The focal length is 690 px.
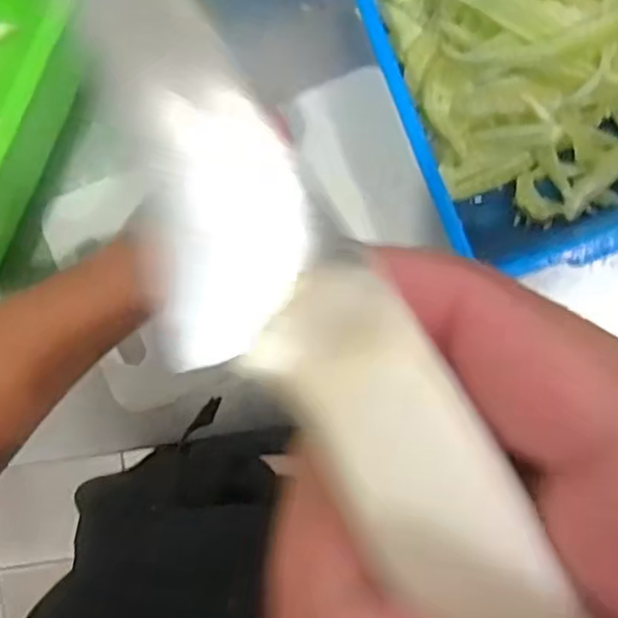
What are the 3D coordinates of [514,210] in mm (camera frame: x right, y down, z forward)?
(175, -83, 578)

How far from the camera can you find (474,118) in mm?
542

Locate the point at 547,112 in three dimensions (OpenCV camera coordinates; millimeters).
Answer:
(183, -150, 523)

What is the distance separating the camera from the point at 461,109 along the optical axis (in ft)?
1.776

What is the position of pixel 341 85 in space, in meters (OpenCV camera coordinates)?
(0.029, -0.186, 0.579)

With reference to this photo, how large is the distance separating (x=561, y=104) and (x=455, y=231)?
0.451 feet

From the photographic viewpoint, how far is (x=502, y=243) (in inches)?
23.36

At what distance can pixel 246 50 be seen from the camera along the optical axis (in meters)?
0.619

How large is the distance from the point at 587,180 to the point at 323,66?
0.250 meters

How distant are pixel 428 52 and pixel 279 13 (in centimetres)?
13.7

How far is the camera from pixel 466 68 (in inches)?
20.83

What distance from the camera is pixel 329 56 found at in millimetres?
618

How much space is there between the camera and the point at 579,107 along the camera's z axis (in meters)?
0.530

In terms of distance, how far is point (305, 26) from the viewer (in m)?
0.606

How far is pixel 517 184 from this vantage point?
0.571 m
